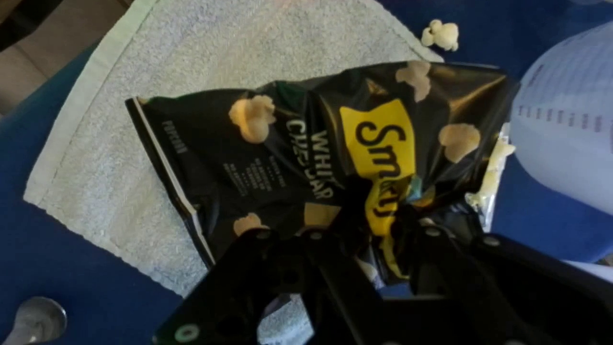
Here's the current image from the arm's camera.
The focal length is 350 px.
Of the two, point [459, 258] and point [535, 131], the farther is point [535, 131].
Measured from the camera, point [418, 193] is 13.3 cm away.
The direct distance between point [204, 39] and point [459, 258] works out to 19.2 cm.
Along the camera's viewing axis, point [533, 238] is 26.9 cm out.
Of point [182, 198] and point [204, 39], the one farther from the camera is point [204, 39].
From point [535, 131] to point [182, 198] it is 19.8 cm.
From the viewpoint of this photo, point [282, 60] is 22.5 cm away.
